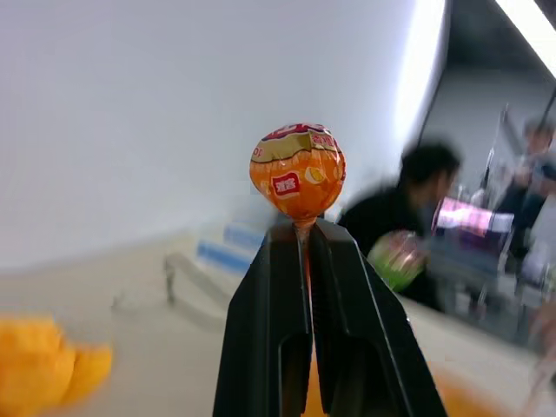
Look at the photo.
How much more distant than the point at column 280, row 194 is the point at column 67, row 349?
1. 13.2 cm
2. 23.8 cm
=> 2
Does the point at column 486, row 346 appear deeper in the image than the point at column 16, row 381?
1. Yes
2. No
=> 1
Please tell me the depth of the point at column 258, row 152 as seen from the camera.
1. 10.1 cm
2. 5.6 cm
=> 1
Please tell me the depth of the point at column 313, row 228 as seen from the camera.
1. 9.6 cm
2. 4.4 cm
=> 1
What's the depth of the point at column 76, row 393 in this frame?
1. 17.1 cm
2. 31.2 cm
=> 2
